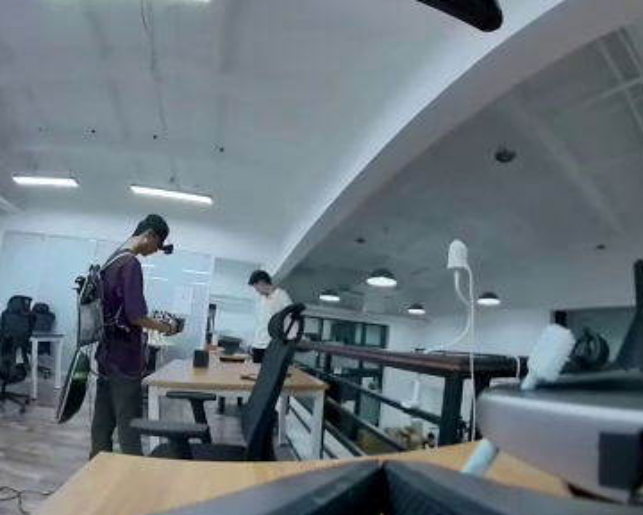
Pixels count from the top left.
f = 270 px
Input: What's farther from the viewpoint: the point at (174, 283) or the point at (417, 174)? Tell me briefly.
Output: The point at (174, 283) is more distant.
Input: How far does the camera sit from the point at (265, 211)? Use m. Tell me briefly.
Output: It's roughly 5.40 metres from the lens.
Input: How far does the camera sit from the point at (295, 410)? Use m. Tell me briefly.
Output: 2.60 metres.
